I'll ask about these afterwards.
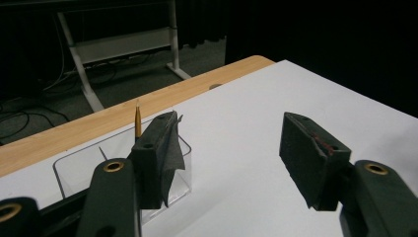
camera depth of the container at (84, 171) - 0.24m
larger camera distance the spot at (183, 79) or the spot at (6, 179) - the spot at (183, 79)
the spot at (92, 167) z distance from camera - 0.24m
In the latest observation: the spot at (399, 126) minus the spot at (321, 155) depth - 0.35m
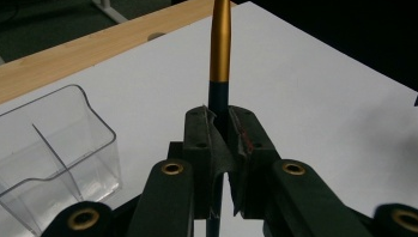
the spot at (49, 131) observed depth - 0.22m
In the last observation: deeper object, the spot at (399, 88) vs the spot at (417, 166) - the spot at (399, 88)
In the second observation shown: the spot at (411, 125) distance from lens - 0.41m
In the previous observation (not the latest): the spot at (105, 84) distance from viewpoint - 1.75m
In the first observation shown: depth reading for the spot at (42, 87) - 1.70m
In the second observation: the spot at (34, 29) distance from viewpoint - 1.46m
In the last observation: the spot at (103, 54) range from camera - 0.42m
